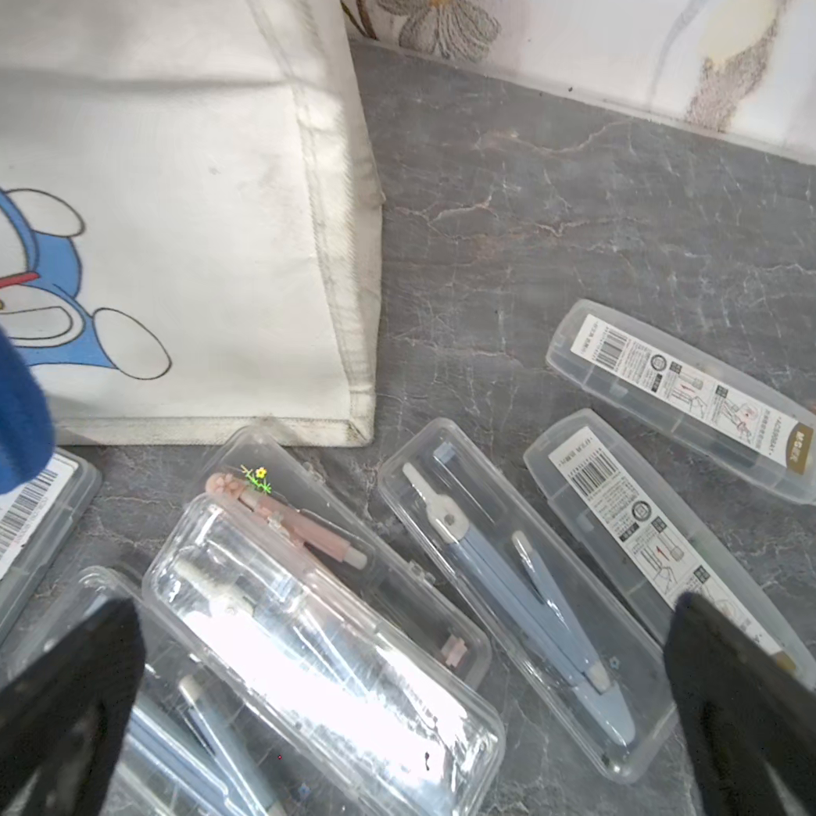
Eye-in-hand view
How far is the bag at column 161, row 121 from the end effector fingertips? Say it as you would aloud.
Twelve centimetres.
